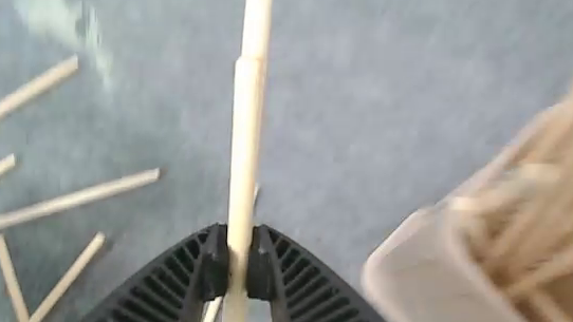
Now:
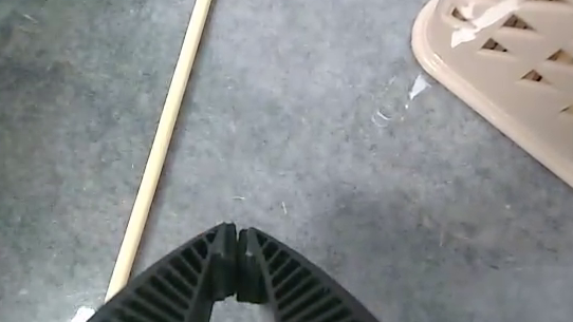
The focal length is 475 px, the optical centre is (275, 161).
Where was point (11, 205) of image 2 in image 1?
out of view
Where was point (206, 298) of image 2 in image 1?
on the gripper
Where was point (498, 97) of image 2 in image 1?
[415, 321]
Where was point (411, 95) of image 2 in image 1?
hidden
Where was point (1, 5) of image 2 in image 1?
[109, 227]
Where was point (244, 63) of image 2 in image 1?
hidden
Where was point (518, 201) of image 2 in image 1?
out of view
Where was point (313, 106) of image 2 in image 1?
hidden
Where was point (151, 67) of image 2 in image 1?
hidden
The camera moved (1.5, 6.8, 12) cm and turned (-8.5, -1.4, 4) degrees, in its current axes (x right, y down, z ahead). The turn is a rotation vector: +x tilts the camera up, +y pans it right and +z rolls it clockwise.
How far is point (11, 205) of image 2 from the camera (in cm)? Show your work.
Same point in image 1: out of view, so can't triangulate
Depth ≈ 18.4 cm
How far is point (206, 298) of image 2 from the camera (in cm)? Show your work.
Same point in image 1: it moves with the camera, so can't triangulate
Depth ≈ 11.0 cm
